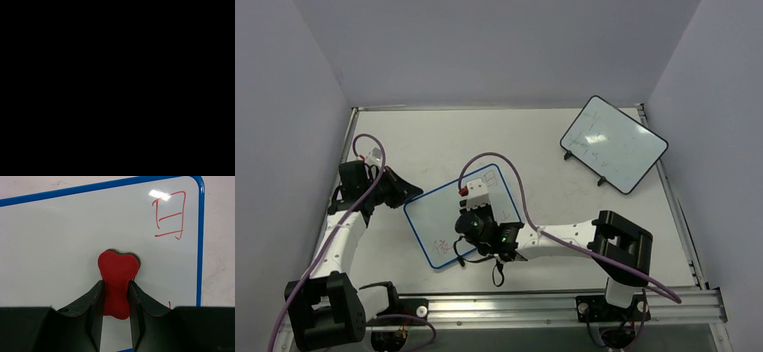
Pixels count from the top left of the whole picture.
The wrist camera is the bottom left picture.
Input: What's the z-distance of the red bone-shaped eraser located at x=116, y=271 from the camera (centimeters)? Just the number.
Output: 13
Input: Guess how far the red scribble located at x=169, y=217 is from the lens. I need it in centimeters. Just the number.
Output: 14
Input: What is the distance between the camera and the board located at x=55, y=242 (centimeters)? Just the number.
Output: 14
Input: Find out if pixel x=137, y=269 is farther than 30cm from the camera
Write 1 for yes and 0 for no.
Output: 0
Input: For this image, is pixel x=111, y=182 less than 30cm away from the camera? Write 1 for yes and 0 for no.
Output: 1
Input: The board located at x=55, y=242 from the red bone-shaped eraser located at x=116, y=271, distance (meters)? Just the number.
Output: 0.06
